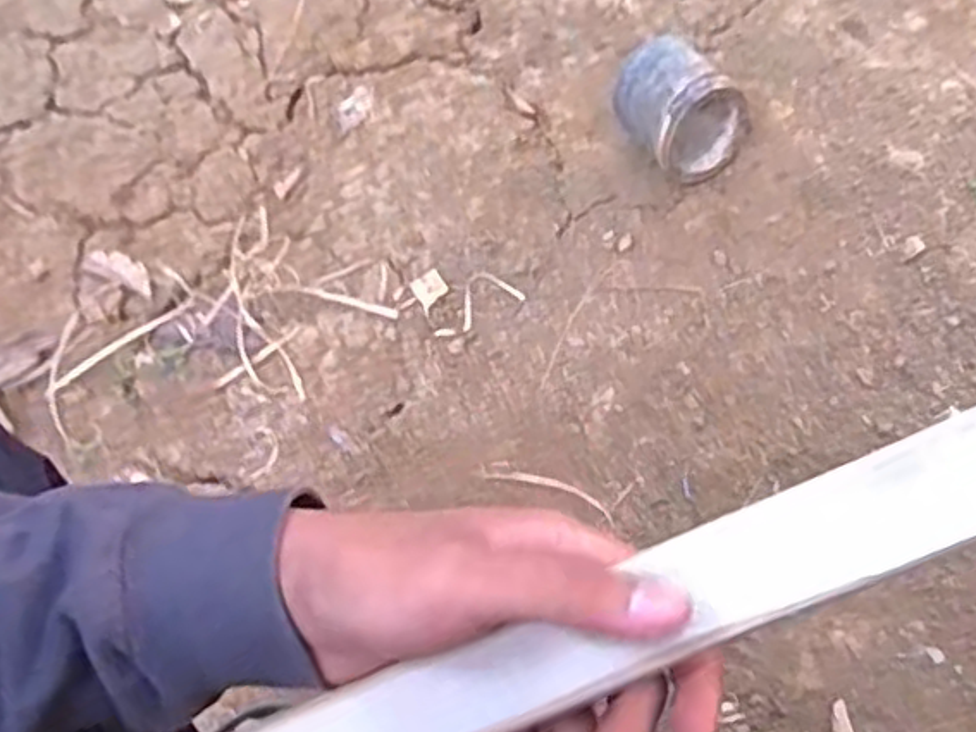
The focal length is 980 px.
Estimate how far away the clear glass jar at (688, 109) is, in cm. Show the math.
Edge pixels: (625, 59), (731, 160)
Actual size ≈ 13.1 cm
Size in the image = sqrt((731 - 625)^2 + (160 - 59)^2) = 146 px
Distance = focal length * actual size / size in the image = 980 * 13.1 / 146 = 87.9 cm
